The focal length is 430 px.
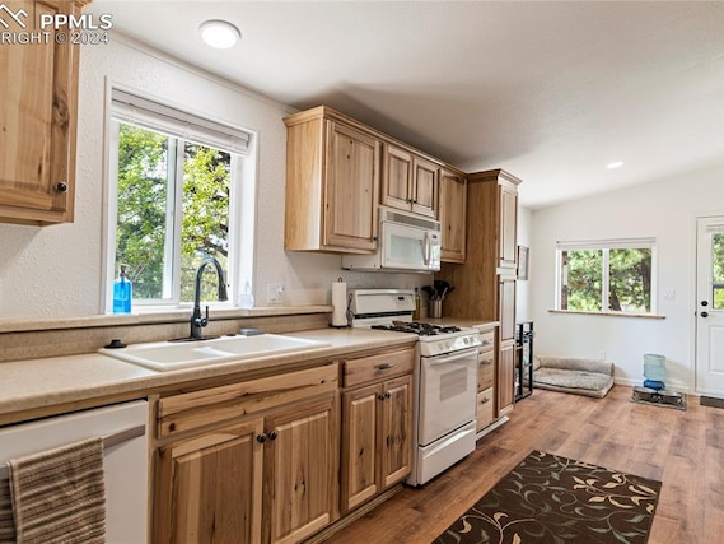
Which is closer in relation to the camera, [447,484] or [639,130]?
[447,484]

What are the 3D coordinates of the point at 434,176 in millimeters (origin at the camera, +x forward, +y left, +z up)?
(3523, -595, 785)

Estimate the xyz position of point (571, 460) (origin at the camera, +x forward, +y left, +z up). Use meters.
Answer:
(3.09, -1.51, -1.36)

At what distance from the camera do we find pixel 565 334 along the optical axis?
5939 millimetres

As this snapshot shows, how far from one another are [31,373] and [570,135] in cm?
388

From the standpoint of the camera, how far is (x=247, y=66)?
88.6 inches

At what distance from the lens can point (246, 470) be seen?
5.44 ft

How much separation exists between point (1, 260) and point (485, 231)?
333 centimetres

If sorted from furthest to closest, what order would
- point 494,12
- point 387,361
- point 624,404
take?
point 624,404, point 387,361, point 494,12

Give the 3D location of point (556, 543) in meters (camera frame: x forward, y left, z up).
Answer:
(2.11, -0.96, -1.33)

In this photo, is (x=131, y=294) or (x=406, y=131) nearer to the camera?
(x=131, y=294)

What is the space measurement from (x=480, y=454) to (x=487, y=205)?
2.07m

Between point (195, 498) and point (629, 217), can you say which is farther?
point (629, 217)

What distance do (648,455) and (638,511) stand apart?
3.29ft

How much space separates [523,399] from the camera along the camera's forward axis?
4.66m

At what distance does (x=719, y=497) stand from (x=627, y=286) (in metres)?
3.45

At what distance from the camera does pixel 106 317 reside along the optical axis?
1.83 m

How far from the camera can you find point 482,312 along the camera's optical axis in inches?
150

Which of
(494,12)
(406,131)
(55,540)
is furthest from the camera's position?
(406,131)

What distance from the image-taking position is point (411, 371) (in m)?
2.60

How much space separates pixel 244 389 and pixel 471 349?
1858 millimetres

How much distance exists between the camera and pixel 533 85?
2.69 metres

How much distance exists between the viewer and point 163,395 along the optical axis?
1.42m
